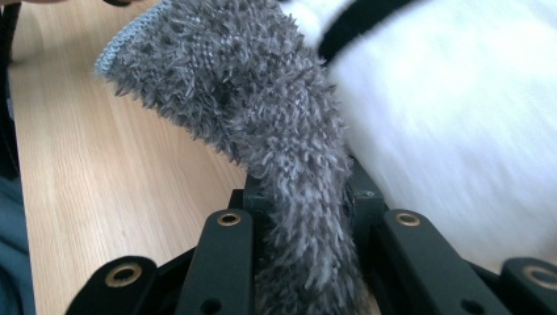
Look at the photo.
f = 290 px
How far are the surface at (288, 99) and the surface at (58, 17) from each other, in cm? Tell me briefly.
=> Just about 33.5 cm.
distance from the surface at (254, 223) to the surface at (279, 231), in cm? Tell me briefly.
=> 0.8 cm
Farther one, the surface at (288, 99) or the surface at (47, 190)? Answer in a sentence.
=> It would be the surface at (47, 190).
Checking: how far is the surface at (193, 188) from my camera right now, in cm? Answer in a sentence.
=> It's roughly 20.0 cm from the lens.
